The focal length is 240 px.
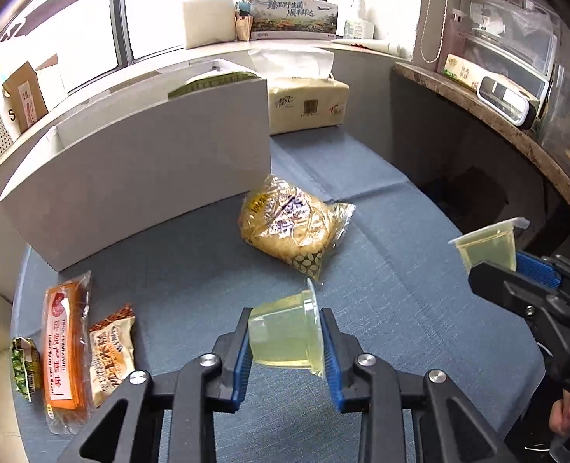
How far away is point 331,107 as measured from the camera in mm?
339

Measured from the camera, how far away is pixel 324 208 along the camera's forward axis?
0.715 ft

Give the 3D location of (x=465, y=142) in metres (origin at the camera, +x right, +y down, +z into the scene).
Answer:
(0.848, -0.449, 0.841)

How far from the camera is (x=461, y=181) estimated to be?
38.06 inches

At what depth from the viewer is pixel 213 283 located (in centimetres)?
18.5

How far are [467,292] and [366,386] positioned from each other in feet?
0.614

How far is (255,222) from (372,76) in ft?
1.681

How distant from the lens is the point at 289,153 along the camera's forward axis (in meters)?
0.309

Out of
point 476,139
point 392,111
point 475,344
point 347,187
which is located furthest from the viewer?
point 476,139

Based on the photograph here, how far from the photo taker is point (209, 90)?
16.1 cm

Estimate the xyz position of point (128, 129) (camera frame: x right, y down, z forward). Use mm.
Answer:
(-123, -84, 147)

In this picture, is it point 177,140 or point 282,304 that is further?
point 177,140

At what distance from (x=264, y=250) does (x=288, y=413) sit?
12.5 centimetres

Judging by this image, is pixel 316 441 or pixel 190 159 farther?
pixel 190 159

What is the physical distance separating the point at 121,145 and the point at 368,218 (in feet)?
0.782

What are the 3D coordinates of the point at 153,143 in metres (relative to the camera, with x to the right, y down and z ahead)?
(-0.108, -0.075, 0.168)

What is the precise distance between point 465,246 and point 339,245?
0.395 feet

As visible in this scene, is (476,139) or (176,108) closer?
(176,108)

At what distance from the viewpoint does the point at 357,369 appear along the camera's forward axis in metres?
0.071

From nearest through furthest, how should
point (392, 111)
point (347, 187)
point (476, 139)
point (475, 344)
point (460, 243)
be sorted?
point (460, 243) < point (475, 344) < point (347, 187) < point (392, 111) < point (476, 139)

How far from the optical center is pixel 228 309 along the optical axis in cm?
17.0

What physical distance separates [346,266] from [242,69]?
0.234 meters

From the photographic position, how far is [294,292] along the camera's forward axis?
18.1 cm
